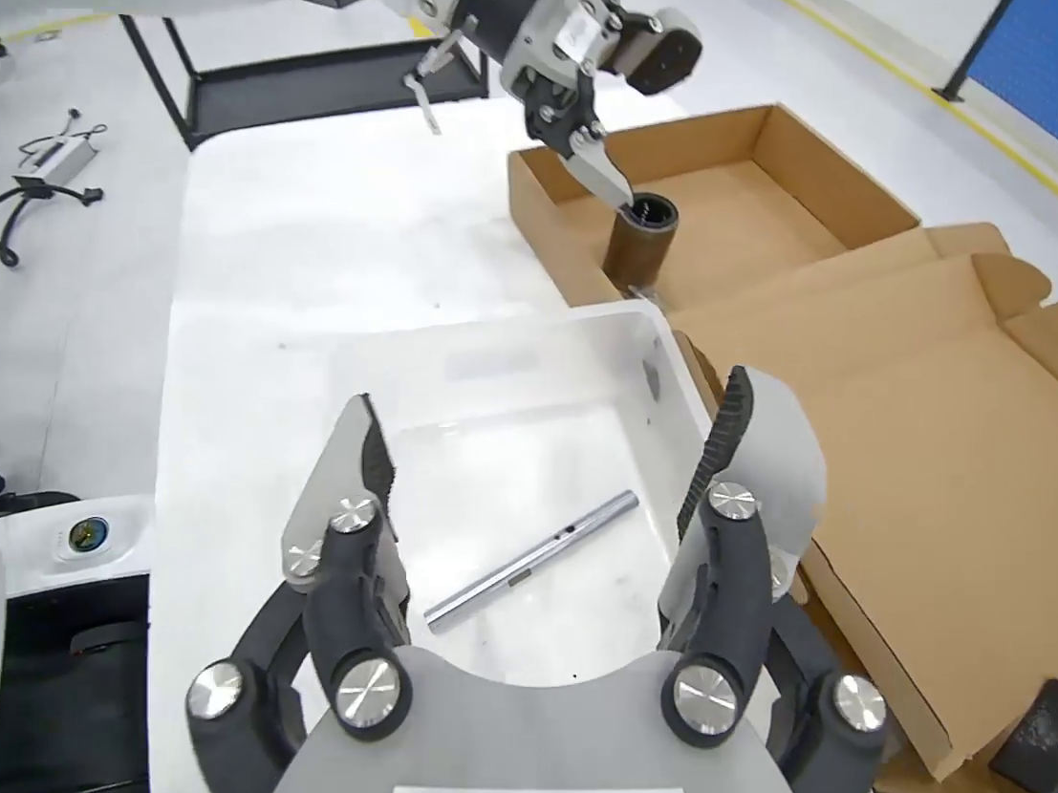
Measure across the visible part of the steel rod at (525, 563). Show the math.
Real span ≈ 14.8 cm
Edge pixels: (428, 623), (637, 496)
Span in pixels = √((637 − 428)² + (623 − 496)²) = 245 px
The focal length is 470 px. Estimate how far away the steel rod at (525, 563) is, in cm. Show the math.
Distance = focal length × real span ÷ span in pixels = 470 × 14.8 ÷ 245 = 28.4 cm
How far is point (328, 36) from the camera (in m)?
2.084
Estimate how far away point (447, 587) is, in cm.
28.7
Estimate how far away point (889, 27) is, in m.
2.201
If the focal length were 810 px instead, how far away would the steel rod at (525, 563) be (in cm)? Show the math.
Distance = focal length × real span ÷ span in pixels = 810 × 14.8 ÷ 245 = 48.9 cm
